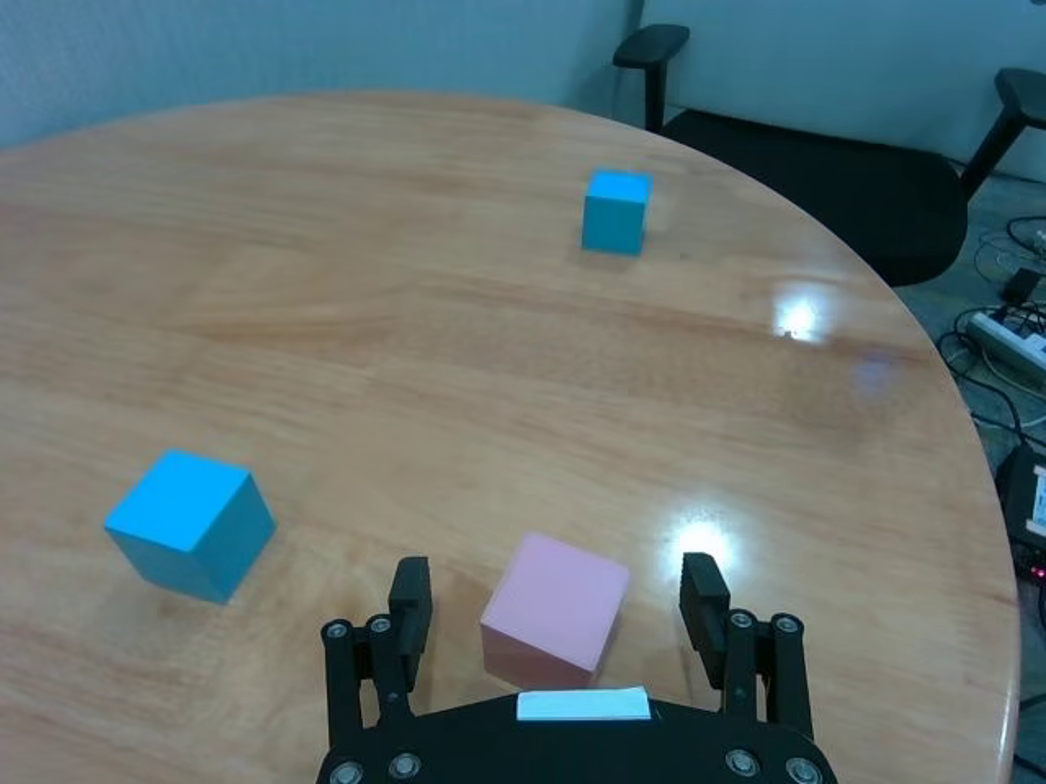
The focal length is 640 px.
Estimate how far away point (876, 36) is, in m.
1.080
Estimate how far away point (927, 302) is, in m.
1.581
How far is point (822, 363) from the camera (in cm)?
27.1
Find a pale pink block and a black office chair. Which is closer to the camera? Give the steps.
Pale pink block: at (556, 608), depth ~ 16.0 cm
Black office chair: at (850, 147), depth ~ 117.0 cm
Comparison: 16.0 < 117.0
Closer to the camera: pale pink block
